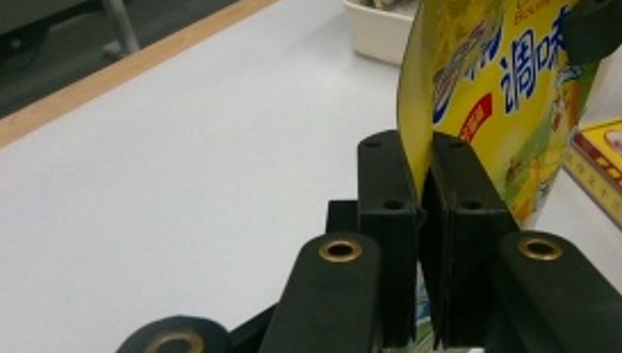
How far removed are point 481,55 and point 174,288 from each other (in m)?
0.217

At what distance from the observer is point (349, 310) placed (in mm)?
62

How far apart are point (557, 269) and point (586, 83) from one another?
0.122 meters

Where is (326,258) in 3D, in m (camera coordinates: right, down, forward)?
(0.003, 0.012, 0.073)

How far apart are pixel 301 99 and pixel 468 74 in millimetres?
304

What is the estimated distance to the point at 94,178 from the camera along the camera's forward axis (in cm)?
35.4

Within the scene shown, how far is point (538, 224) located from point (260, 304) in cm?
16.4

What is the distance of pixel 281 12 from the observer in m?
0.539

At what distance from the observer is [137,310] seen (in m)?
0.265

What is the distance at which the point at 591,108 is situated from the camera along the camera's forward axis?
357 millimetres

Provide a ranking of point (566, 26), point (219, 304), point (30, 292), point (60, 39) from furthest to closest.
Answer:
point (60, 39)
point (30, 292)
point (219, 304)
point (566, 26)

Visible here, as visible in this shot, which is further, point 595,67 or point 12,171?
point 12,171

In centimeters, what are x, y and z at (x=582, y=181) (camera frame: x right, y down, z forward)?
(17.1, 0.3, 29.2)

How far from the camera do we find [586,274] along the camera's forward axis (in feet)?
0.208

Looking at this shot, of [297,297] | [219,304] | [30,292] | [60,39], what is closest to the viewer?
[297,297]

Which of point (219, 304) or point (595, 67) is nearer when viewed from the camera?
point (595, 67)

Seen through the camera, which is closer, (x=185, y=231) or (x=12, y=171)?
(x=185, y=231)

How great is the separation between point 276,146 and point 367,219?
28.3 cm

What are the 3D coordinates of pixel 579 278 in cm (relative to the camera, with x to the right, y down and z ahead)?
(3.7, 1.4, 6.3)

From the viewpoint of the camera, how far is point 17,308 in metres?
0.276

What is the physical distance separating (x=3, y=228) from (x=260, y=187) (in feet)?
0.510

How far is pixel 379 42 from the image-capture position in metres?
0.416

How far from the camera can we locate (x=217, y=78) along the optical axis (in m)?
0.443
